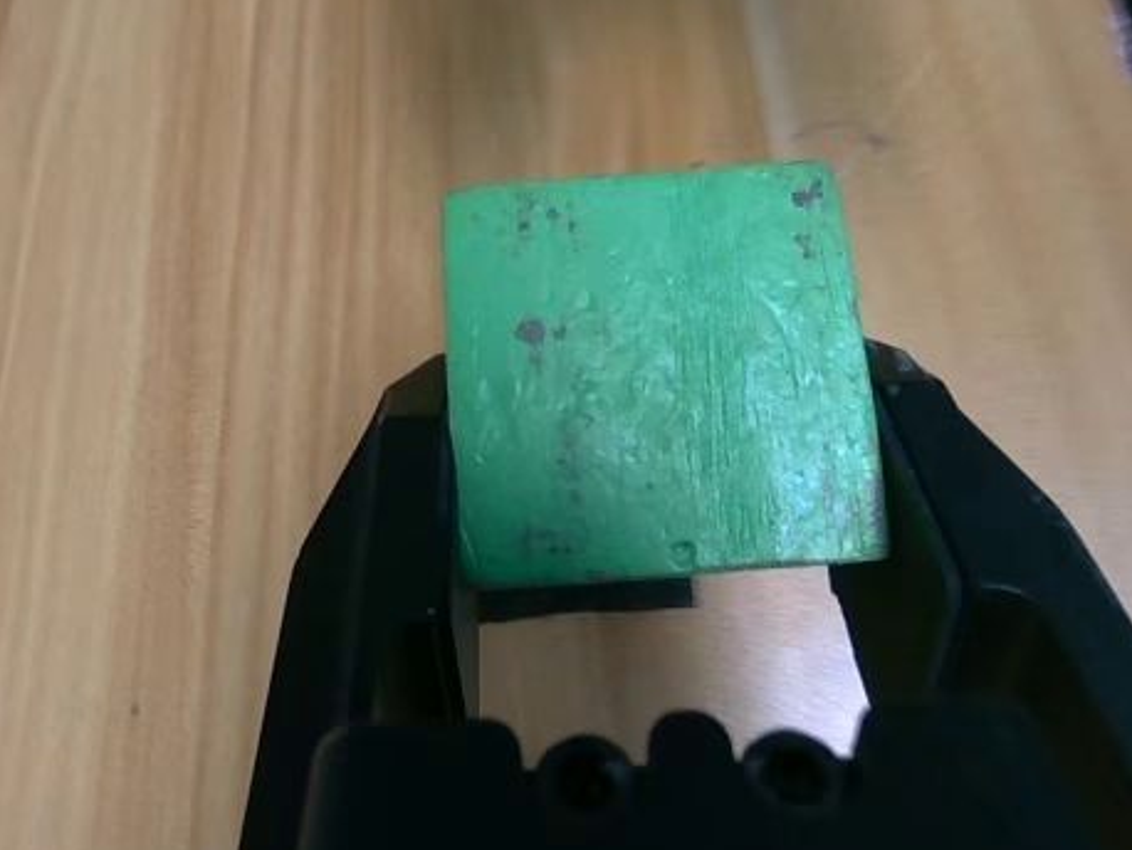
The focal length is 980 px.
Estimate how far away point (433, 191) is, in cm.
24.7
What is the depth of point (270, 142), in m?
0.26
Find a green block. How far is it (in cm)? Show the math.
Location: (658, 374)
Opposite edges: (450, 391), (864, 358)
Size in the image = √((864 − 450)² + (391 − 358)²) = 415 px
True size ≈ 4.3 cm
Depth = focal length × true size ÷ size in the image = 980 × 4.3 ÷ 415 = 10.2 cm
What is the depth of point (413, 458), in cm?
10.2
